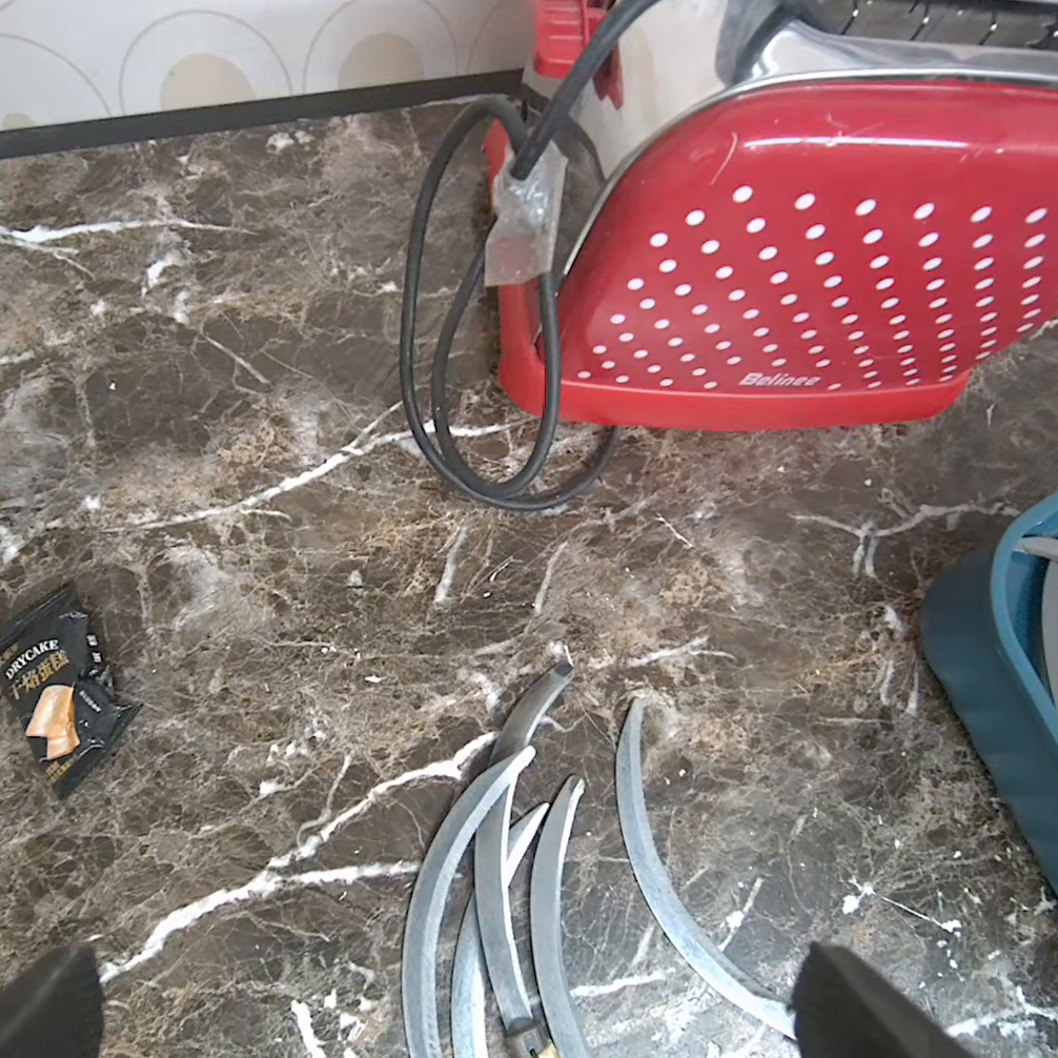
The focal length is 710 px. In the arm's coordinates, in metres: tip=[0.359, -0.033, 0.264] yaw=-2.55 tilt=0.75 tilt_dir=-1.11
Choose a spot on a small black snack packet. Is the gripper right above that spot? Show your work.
Small black snack packet: at (48, 660)
Going straight down, the gripper lands at: (391, 848)
Error right in the picture ~ -0.157 m
Error up in the picture ~ 0.079 m
Picture right, in the arm's axes = (cos(yaw), sin(yaw)) = (cos(-2.55), sin(-2.55)) = (-0.830, -0.558)
Picture up, in the arm's axes = (-sin(yaw), cos(yaw)) = (0.558, -0.830)
Move = error right * picture right + error up * picture up = -0.157 * (-0.830, -0.558) + 0.079 * (0.558, -0.830) = (0.174, 0.022) m
Target = tip + move = (0.359, -0.033) + (0.174, 0.022) = (0.533, -0.011) m
Distance to move = sqrt(0.174**2 + 0.022**2) = 0.175 m
Lined up (within 0.02 m)? 0.175 >= 0.02, so no
